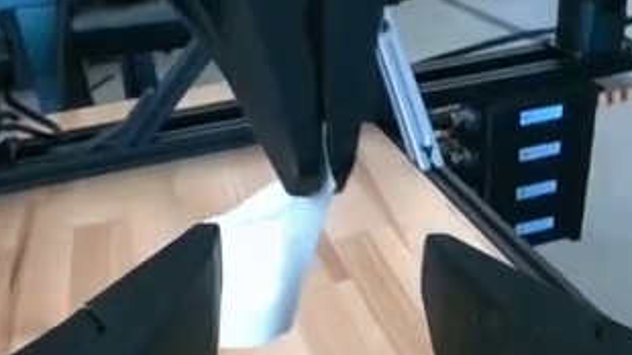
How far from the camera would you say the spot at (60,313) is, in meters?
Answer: About 0.405 m.
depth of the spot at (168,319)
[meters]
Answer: About 0.076 m.
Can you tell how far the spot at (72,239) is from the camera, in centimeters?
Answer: About 48.1 cm.
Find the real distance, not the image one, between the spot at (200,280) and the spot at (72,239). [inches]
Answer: About 16.7 in.
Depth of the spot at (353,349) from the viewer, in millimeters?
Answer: About 362 mm.
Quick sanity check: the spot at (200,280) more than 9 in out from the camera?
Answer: No.
